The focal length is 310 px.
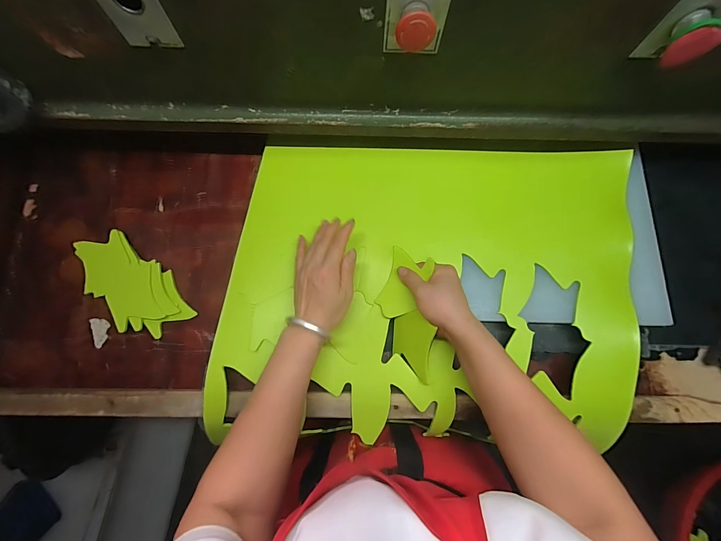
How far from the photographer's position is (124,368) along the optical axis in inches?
18.10

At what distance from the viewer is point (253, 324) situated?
0.433 meters

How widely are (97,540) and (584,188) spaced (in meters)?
1.548

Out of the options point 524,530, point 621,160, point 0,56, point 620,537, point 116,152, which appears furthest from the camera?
point 116,152

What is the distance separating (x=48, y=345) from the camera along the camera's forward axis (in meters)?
0.469

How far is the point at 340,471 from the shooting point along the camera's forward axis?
0.255 m

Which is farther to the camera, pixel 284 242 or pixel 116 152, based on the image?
pixel 116 152

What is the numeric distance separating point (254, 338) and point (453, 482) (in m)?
0.298

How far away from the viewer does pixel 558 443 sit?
0.978 feet

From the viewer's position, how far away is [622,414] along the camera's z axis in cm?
41.0

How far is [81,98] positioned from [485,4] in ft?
1.732

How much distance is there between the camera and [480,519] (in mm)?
234

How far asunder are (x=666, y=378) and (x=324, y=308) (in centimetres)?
50.1

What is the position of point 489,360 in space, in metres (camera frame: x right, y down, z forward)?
(0.138, 0.097, 0.338)

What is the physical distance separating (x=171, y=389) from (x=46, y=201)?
38.3 cm

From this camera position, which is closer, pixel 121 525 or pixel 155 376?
pixel 155 376

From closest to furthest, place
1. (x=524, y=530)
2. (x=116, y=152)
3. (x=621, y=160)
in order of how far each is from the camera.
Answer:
(x=524, y=530) < (x=621, y=160) < (x=116, y=152)

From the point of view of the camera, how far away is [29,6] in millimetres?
310

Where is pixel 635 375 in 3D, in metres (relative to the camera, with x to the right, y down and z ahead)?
(0.357, 0.137, 0.408)

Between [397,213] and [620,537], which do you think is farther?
[397,213]

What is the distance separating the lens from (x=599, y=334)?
41.9cm

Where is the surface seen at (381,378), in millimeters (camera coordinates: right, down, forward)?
(29, 147, 428)

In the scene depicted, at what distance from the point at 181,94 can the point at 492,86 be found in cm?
41.2
